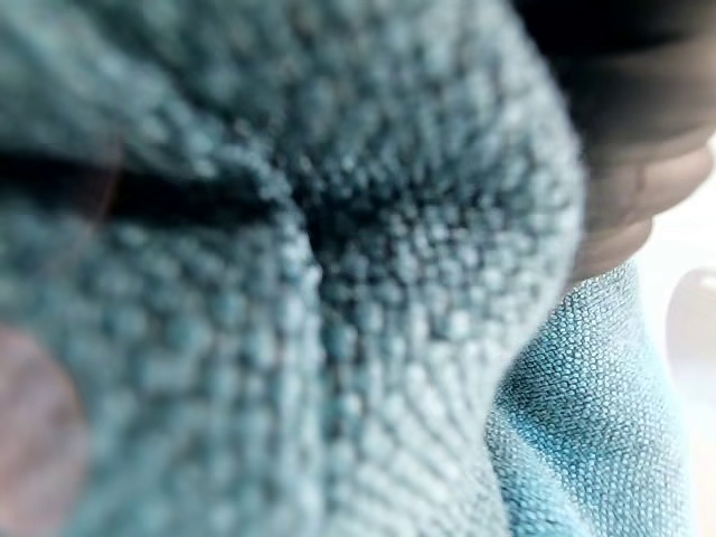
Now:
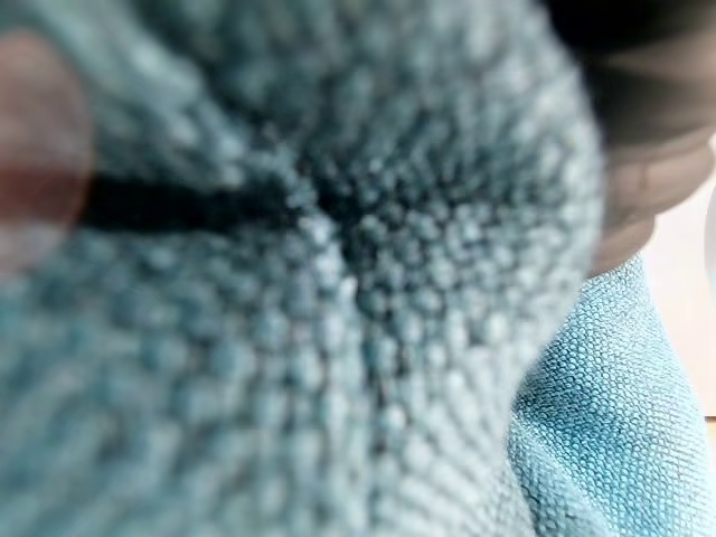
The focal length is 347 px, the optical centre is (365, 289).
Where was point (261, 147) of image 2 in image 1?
on the gripper
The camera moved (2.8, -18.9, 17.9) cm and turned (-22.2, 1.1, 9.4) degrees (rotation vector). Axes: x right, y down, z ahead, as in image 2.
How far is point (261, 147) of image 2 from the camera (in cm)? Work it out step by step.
Same point in image 1: it moves with the camera, so can't triangulate
Depth ≈ 4.2 cm
